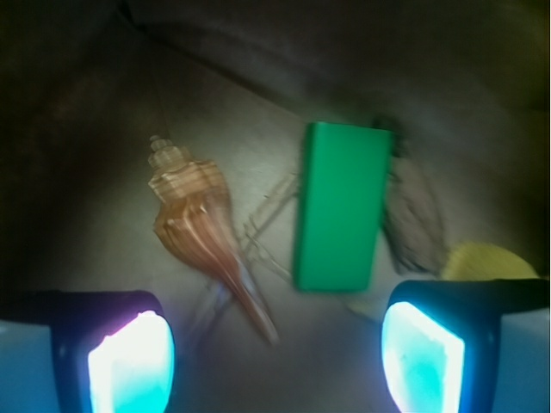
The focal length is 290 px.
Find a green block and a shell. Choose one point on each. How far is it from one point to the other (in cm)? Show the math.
Green block: pixel (347, 157), depth ~ 10.0 cm
Shell: pixel (194, 228), depth ~ 8.8 cm
Gap in the image plane ~ 5.7 cm
Depth gap = 10.0 - 8.8 = 1.2 cm
Distance = sqrt(gap in the image plane**2 + depth gap**2) = sqrt(5.7**2 + 1.2**2) = 5.8 cm
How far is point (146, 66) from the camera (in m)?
0.12
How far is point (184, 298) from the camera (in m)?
0.11
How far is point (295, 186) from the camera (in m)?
0.12
